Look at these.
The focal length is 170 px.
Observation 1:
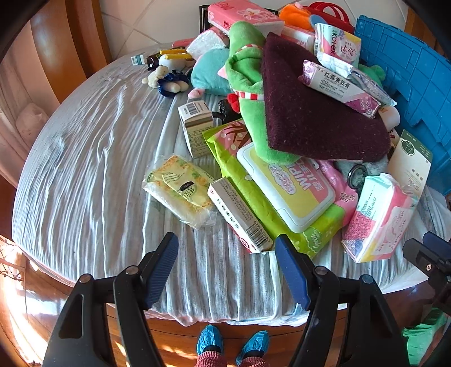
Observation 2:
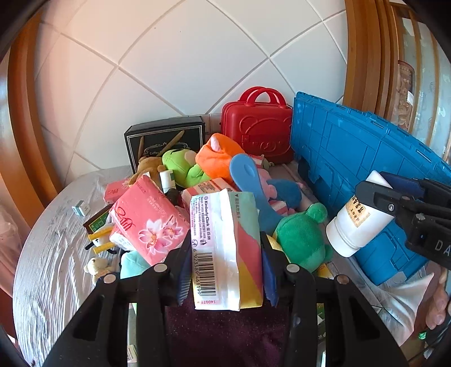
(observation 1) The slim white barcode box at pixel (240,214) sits 0.142 m from the camera.
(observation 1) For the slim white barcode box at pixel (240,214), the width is 0.022 m.
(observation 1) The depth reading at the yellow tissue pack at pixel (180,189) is 0.162 m.
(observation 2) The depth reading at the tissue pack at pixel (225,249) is 0.089 m.
